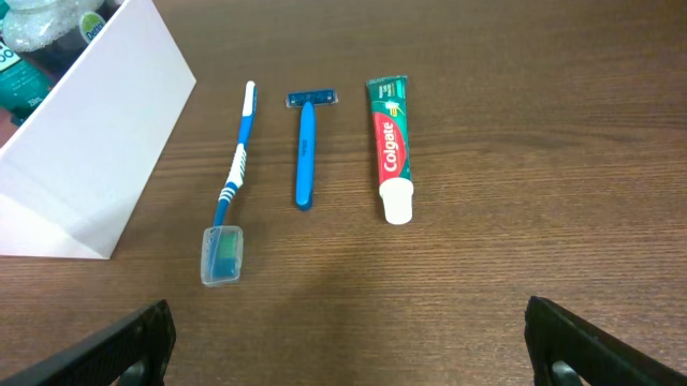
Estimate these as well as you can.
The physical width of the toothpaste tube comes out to 0.022 metres.
